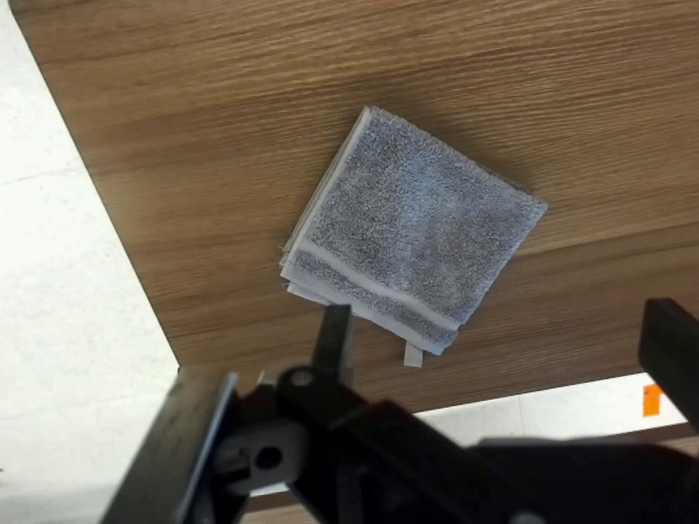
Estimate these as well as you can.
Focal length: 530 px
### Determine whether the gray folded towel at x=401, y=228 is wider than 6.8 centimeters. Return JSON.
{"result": true}

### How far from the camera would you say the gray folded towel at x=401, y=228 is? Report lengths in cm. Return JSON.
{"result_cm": 41.8}

